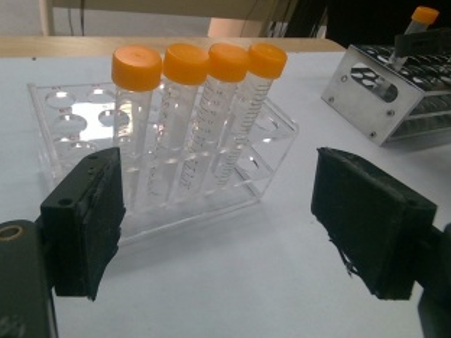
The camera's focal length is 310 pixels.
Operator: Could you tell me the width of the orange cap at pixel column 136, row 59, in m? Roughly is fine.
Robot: My estimate is 0.02 m.
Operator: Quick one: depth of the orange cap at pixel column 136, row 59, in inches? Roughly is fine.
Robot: 5 in, roughly.
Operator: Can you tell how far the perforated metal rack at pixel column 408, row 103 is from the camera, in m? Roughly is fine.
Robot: It's about 0.32 m away.
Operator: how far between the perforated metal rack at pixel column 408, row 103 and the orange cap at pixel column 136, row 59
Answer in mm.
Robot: roughly 312 mm
